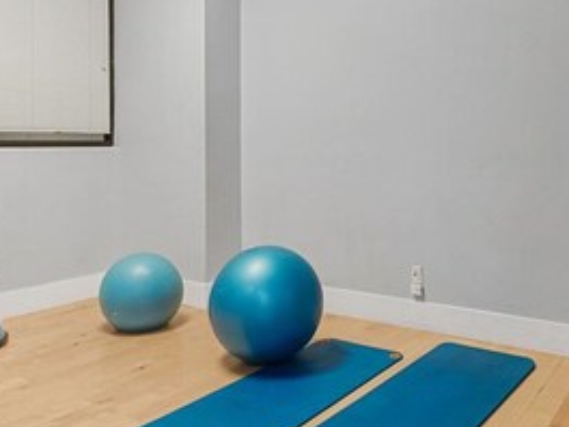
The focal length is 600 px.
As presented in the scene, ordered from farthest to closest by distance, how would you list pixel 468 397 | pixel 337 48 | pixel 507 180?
pixel 337 48
pixel 507 180
pixel 468 397

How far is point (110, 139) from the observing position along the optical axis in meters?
4.68

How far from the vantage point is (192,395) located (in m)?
2.81

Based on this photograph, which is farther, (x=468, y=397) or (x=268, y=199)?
(x=268, y=199)

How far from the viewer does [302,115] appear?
3.99m

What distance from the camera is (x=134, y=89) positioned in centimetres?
450

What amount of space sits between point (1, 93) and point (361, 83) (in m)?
2.29

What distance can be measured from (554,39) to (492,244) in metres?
1.14

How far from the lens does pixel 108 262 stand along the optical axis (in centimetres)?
470

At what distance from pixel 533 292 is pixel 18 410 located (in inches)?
95.9

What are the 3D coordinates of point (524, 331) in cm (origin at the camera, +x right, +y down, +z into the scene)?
(128, 61, 315)

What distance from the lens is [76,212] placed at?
4469mm

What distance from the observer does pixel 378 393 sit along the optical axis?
2696 millimetres

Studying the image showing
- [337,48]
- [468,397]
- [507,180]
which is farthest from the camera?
[337,48]

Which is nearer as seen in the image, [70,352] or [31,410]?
[31,410]

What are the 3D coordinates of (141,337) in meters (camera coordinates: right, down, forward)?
(-0.78, 0.68, 3.69)

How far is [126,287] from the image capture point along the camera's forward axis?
143 inches

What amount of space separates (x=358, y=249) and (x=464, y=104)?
1137mm

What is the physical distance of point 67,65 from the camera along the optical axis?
172 inches

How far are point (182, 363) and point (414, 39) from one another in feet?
7.08

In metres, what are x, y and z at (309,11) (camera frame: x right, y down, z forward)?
(0.17, -1.33, 3.87)

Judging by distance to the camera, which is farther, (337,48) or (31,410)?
(337,48)

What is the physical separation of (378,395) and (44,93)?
3.02 m
